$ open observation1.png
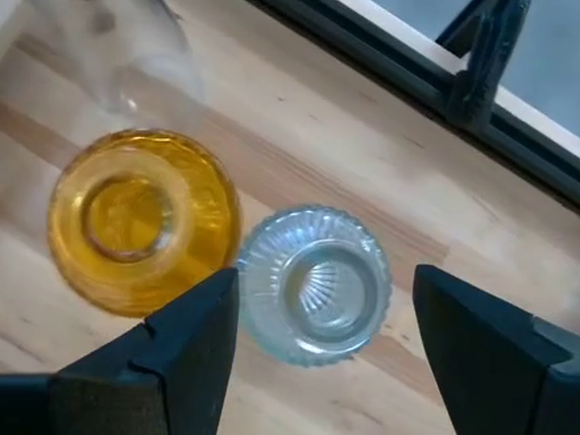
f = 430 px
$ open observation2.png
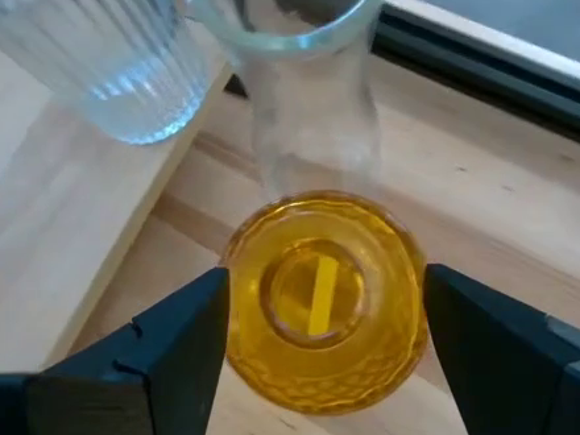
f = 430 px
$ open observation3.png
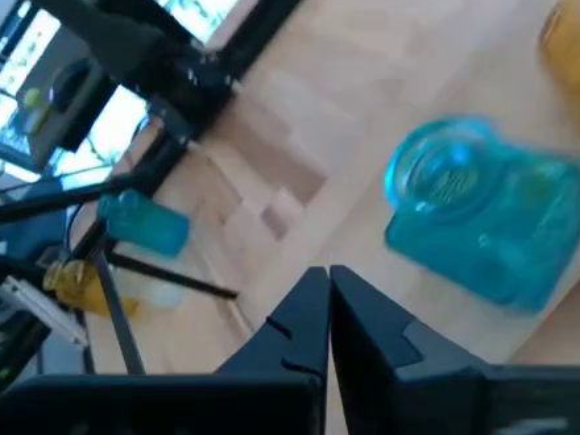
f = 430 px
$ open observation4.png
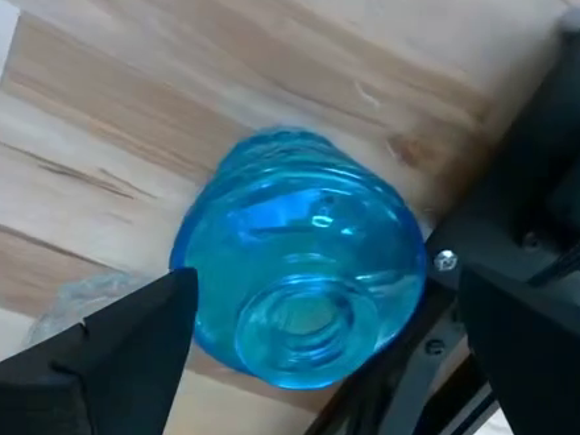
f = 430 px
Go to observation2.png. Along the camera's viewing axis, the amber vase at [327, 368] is 106 mm out.
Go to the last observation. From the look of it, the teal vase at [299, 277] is 112 mm from the camera.
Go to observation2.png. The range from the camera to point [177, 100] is 185 mm.
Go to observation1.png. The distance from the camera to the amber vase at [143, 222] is 147 mm.
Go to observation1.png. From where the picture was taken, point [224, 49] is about 248 mm away.
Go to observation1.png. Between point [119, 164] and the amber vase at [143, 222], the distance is 23 mm.
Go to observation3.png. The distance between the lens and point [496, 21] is 326 mm.
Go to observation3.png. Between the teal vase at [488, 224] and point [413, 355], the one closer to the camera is point [413, 355].
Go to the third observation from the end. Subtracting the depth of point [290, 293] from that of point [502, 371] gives -38 mm.
